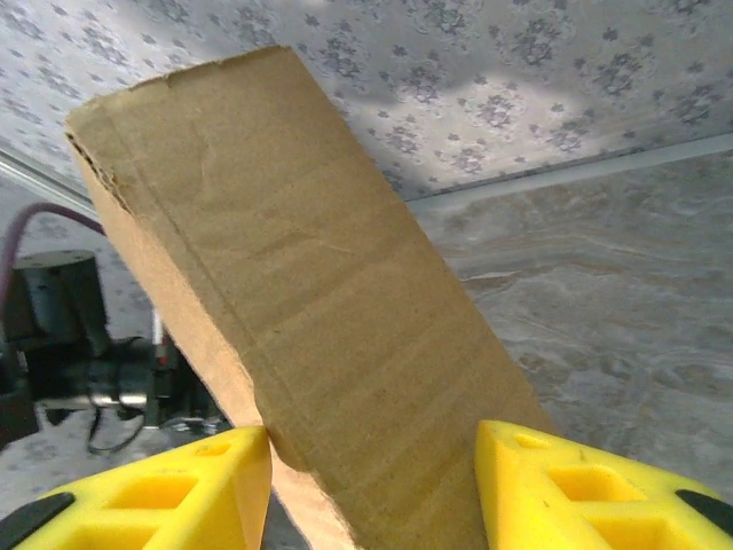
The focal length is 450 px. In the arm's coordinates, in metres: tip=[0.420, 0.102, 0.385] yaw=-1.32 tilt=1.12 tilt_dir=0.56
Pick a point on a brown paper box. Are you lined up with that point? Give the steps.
Brown paper box: at (291, 274)
Where the gripper would land if lowered vertically: (373, 444)
Gap right in the picture ≈ -0.002 m
Gap up in the picture ≈ 0.029 m
Picture right, in the arm's axes = (cos(yaw), sin(yaw)) = (cos(-1.32), sin(-1.32)) = (0.248, -0.969)
Picture up, in the arm's axes = (-sin(yaw), cos(yaw)) = (0.969, 0.248)
Move = gap right × picture right + gap up × picture up = -0.002 × (0.248, -0.969) + 0.029 × (0.969, 0.248) = (0.028, 0.009) m
New position = tip + move = (0.420, 0.102) + (0.028, 0.009) = (0.448, 0.111) m
Length of the move = √(0.028² + 0.009²) = 0.029 m
Lined up (within 0.02 m)? 0.029 ≥ 0.02, so no
